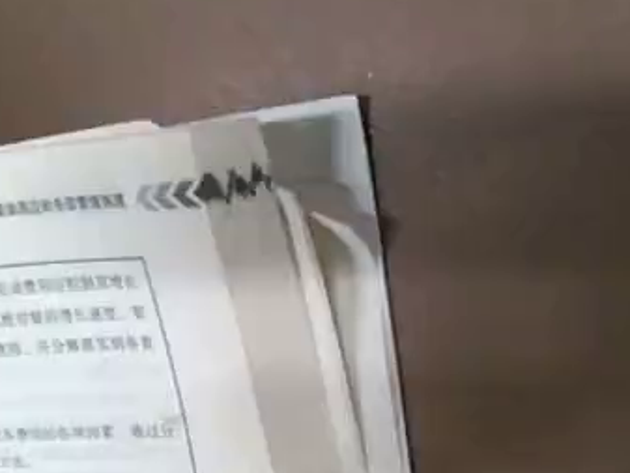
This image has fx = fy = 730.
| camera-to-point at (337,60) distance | 13.5 centimetres. |
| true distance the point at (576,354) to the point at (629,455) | 1.9 centimetres. |
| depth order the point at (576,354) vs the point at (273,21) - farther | The point at (273,21). |
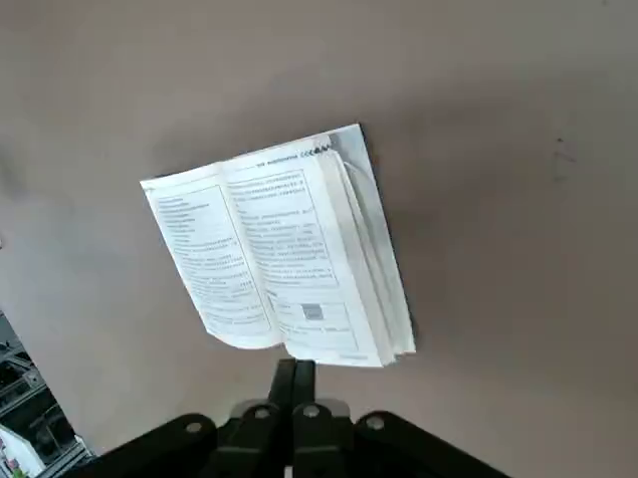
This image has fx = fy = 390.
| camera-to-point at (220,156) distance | 44.4 centimetres. |
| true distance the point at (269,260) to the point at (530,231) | 25.0 centimetres. |
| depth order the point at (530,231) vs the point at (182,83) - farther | The point at (182,83). |
